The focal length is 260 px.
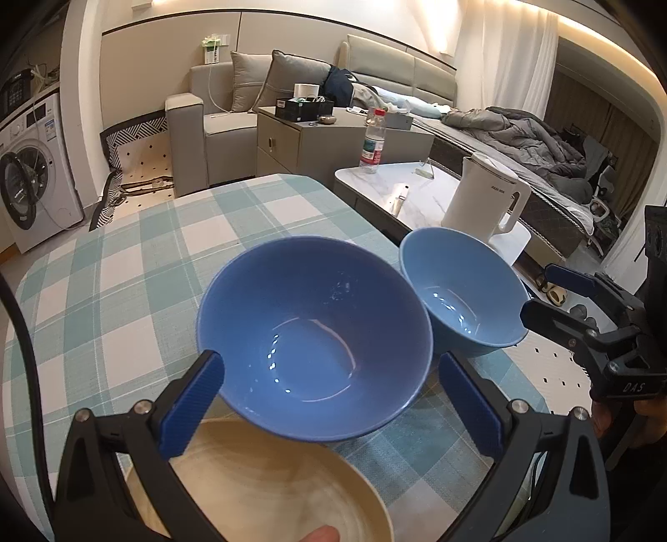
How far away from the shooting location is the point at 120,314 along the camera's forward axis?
0.228 metres

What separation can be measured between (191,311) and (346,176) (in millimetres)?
639

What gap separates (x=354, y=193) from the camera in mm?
707

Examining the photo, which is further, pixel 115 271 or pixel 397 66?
pixel 397 66

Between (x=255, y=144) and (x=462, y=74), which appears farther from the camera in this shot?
(x=462, y=74)

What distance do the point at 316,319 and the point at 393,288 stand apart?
0.263 feet

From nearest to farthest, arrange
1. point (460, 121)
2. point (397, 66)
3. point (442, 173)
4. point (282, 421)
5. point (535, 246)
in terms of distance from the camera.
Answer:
point (282, 421)
point (442, 173)
point (535, 246)
point (460, 121)
point (397, 66)

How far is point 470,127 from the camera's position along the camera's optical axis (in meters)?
1.661

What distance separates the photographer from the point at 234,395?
0.132m

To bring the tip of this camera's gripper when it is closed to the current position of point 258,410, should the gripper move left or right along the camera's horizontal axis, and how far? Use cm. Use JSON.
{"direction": "left", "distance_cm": 4.4}

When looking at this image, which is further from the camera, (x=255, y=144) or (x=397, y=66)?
(x=397, y=66)

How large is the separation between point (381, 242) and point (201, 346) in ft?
1.017

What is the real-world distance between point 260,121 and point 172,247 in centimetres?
85.7

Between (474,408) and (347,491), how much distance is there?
0.447ft

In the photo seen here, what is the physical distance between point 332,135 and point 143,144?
5.110 feet

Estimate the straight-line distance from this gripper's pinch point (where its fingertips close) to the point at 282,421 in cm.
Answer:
6.0

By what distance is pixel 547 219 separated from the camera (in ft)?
3.182

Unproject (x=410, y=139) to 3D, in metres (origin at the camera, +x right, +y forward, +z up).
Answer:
(0.336, 0.943, 0.584)

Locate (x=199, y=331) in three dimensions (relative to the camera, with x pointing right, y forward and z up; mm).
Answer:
(-85, 145, -35)

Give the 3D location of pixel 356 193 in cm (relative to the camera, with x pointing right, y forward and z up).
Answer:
(7.1, 70.0, 23.8)

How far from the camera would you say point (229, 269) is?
188mm

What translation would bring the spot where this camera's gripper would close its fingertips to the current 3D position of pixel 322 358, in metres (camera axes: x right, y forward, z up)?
(-0.008, 0.089, -0.038)

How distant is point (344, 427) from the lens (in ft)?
0.437

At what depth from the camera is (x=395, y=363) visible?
184mm

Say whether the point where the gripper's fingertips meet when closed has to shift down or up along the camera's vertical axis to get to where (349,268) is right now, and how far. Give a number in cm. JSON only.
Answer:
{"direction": "up", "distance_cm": 4.2}

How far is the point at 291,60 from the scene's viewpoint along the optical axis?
1.054 meters

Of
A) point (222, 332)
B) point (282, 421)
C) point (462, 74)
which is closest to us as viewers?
point (282, 421)
